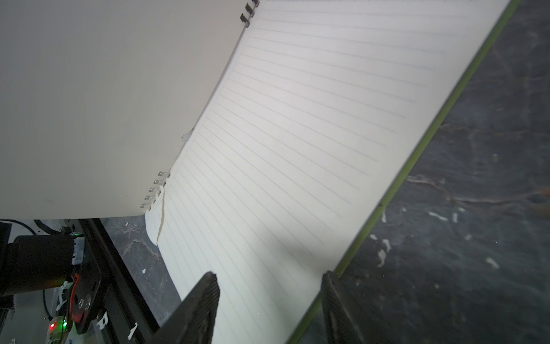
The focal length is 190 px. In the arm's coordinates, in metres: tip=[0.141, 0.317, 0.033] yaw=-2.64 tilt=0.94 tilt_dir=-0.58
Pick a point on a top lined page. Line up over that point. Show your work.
Top lined page: pixel (342, 75)
Going straight down, the gripper lands at: (292, 275)
Gap right in the image ≈ 0.043 m
Gap up in the image ≈ 0.111 m
Image right, in the arm's axes = (cos(yaw), sin(yaw)) = (cos(-2.64), sin(-2.64)) = (-0.877, -0.481)
Image up, in the arm's axes = (-sin(yaw), cos(yaw)) = (0.481, -0.877)
Move = gap right × image right + gap up × image up = 0.043 × (-0.877, -0.481) + 0.111 × (0.481, -0.877) = (0.016, -0.118) m
Goal = tip + move = (0.141, 0.317) + (0.016, -0.118) = (0.157, 0.199) m
Distance to move = √(0.016² + (-0.118)²) = 0.119 m
Already lined up (within 0.02 m)? 0.119 ≥ 0.02, so no
